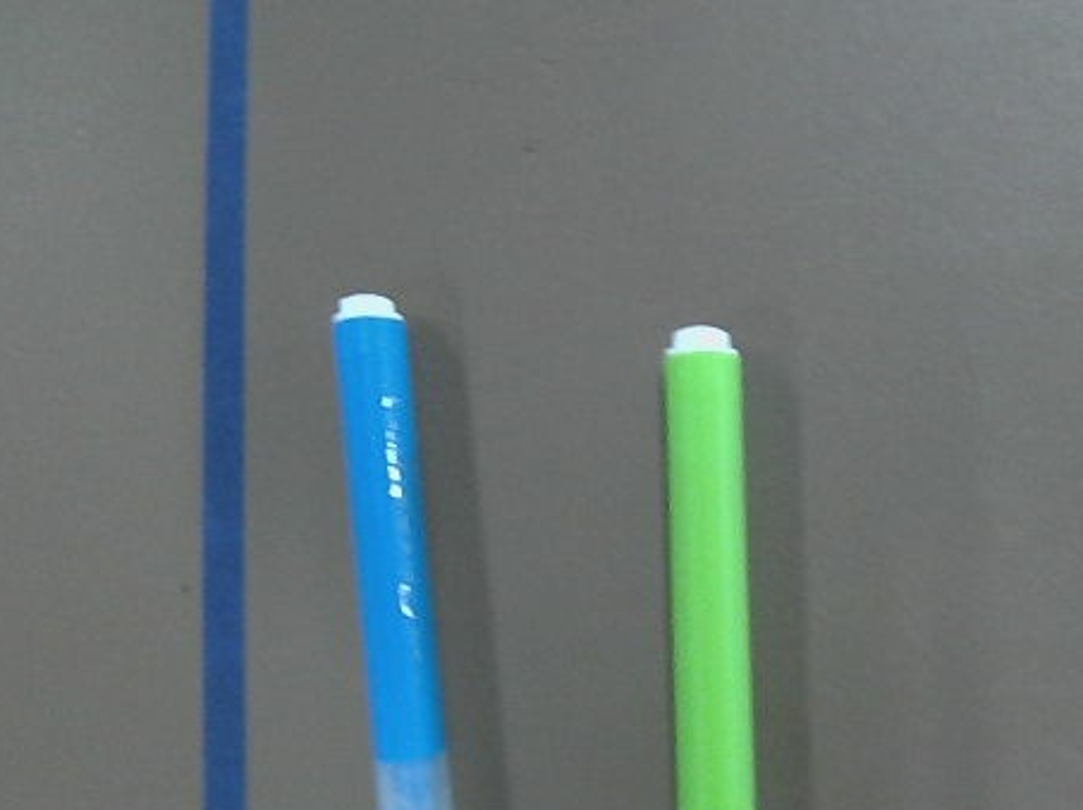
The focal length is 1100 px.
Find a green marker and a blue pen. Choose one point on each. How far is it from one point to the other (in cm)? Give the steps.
Green marker: pixel (708, 636), depth ≈ 21.9 cm
Blue pen: pixel (398, 610), depth ≈ 22.9 cm
Difference in the image plane ≈ 6.4 cm
Depth difference = 22.9 - 21.9 = 1.0 cm
Total distance = √(difference in the image plane² + depth difference²) = √(6.4² + 1.0²) = 6.5 cm
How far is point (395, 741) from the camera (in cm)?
22.7
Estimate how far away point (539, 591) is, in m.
0.238
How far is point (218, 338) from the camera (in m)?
0.256
